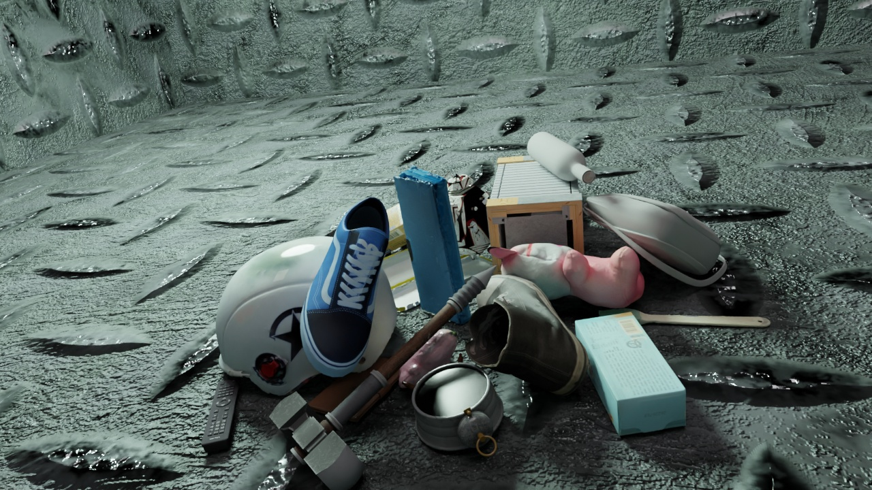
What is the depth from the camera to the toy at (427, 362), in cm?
79.7
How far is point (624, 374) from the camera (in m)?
0.708
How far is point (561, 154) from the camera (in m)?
0.985
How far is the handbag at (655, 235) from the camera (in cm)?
98.4
